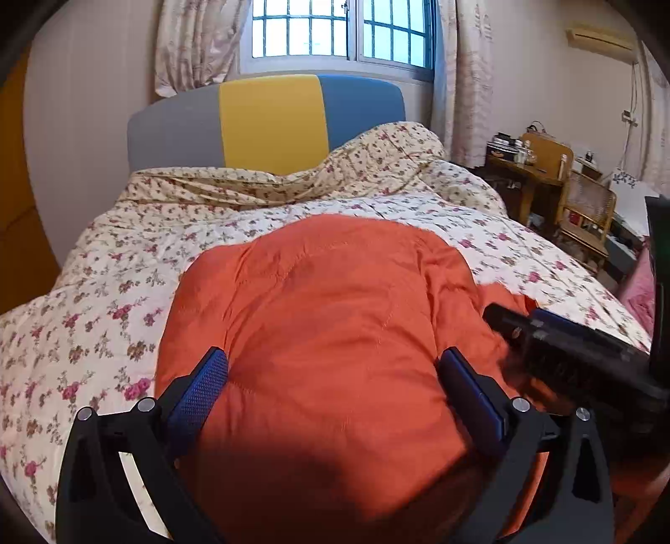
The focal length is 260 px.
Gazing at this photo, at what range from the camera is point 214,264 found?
0.484 ft

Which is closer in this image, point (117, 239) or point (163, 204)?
point (117, 239)

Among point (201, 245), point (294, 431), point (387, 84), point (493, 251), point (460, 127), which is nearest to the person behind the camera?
point (294, 431)

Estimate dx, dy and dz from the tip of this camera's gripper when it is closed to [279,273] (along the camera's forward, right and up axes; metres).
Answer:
(0.012, -0.031, 0.039)

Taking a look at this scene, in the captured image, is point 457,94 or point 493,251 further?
point 457,94

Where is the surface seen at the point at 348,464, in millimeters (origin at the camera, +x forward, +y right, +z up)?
(70, 4, -61)

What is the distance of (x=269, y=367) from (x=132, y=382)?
18.6 centimetres

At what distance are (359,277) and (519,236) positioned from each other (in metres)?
0.424

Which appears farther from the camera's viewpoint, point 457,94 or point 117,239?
point 457,94

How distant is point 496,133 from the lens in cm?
132.6

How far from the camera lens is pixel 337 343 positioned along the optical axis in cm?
10.3

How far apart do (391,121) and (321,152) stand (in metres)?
0.346

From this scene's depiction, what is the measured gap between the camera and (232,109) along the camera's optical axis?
703 mm

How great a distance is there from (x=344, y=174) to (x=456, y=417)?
92.6 centimetres

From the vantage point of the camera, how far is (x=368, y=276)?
0.129 metres

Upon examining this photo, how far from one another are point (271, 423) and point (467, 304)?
118 mm

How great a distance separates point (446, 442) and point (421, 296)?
0.252 ft

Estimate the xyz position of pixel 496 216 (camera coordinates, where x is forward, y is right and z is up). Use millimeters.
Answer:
(438, 326, 130)

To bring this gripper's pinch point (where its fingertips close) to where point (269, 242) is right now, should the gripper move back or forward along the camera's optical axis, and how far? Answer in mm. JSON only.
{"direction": "forward", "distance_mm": 31}

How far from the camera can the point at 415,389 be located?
0.092 m

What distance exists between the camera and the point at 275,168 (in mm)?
823

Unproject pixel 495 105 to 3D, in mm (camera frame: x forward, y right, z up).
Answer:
(1192, 1091, 1198)

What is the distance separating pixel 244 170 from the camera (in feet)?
2.440

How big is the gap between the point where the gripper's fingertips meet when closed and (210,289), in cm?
7.6

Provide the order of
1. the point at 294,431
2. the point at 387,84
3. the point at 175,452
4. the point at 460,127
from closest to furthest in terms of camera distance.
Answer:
the point at 175,452 → the point at 294,431 → the point at 387,84 → the point at 460,127

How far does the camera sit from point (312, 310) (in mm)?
117

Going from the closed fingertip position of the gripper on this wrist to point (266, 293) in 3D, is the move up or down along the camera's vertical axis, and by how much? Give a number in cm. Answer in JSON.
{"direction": "up", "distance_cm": 2.9}
